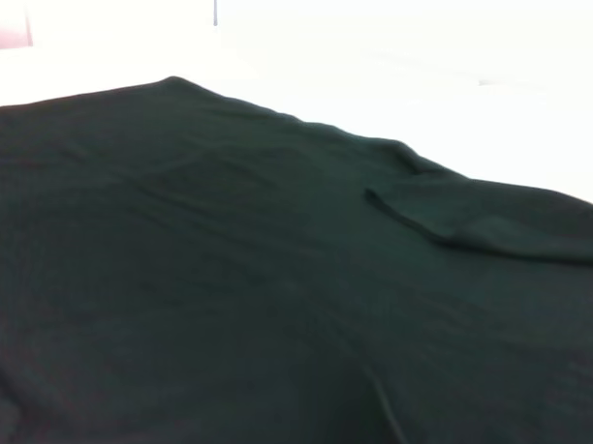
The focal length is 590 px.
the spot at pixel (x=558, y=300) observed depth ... 38cm
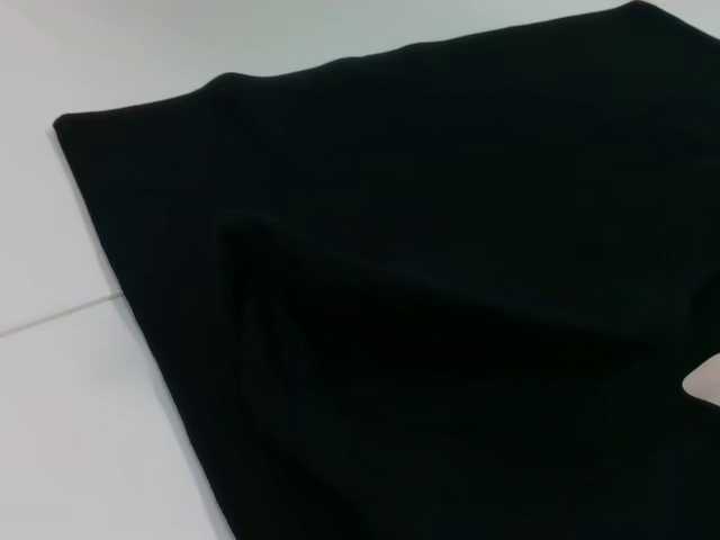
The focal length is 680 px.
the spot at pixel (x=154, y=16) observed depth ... 61cm
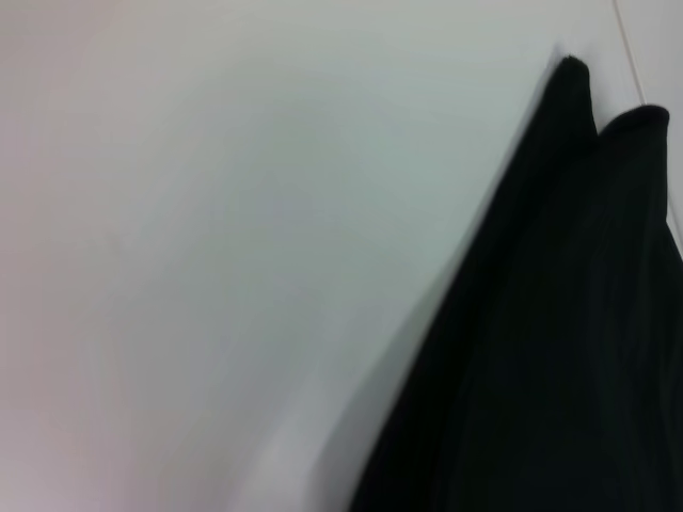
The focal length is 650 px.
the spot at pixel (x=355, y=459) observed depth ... 18cm
